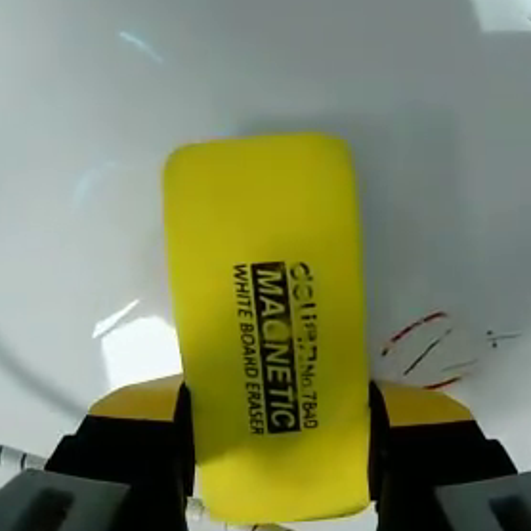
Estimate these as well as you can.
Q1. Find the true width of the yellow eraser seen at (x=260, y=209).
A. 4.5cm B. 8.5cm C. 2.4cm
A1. A. 4.5cm

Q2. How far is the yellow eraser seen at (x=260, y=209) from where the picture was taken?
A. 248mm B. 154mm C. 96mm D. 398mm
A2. C. 96mm

